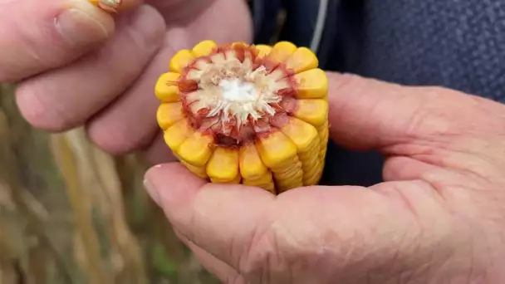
**how far away is the white cob core @ <234, 90> from the camera in this shot
(a) 5 inches
(b) 10 inches**
b

**what is distance of the spot at <238, 183> to the camera
(a) 19 inches
(b) 10 inches
(c) 3 inches
(d) 5 inches**
b

**Looking at this photo, what's the depth of the corn cob @ <246, 114>?
(a) 16 inches
(b) 6 inches
(c) 10 inches**
c

**How far into the scene is the spot at <272, 239>, counting from the camera?
(a) 10 inches
(b) 5 inches**
a

**How far back from the lens is the spot at <313, 106>?
(a) 10 inches
(b) 16 inches
(c) 6 inches**
a

**Distance of the spot at <269, 141> from camera < 5 inches?
(a) No
(b) Yes**
a

